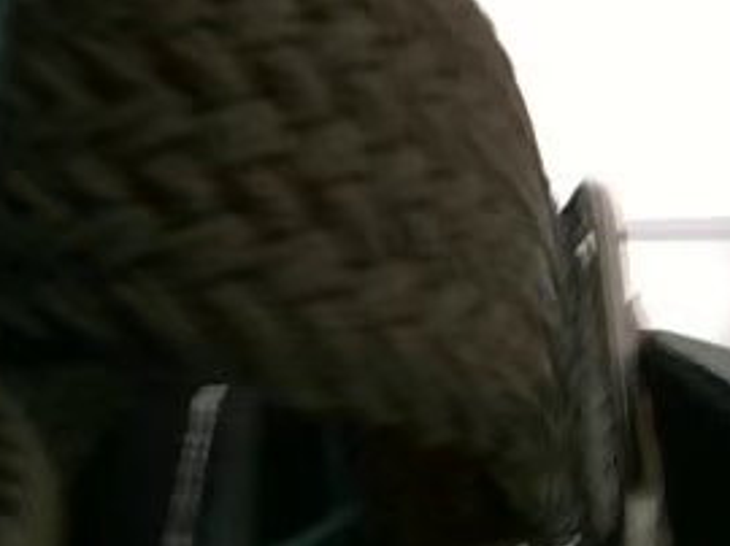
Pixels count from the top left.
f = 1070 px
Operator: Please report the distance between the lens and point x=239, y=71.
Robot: about 7.5cm
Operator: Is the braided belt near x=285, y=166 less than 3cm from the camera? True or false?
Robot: false
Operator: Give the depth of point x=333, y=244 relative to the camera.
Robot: about 7.3cm
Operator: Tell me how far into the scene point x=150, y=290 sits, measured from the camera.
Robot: about 7.2cm
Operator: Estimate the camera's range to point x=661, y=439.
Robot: about 8.8cm
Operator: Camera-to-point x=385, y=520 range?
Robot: about 8.3cm
